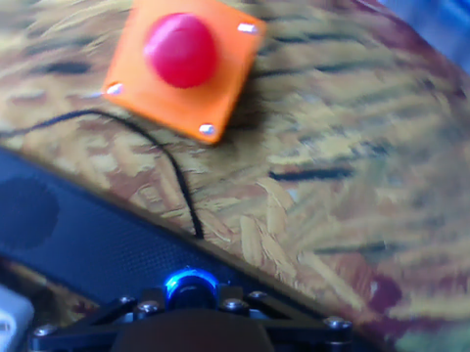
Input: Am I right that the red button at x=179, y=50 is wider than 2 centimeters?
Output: yes
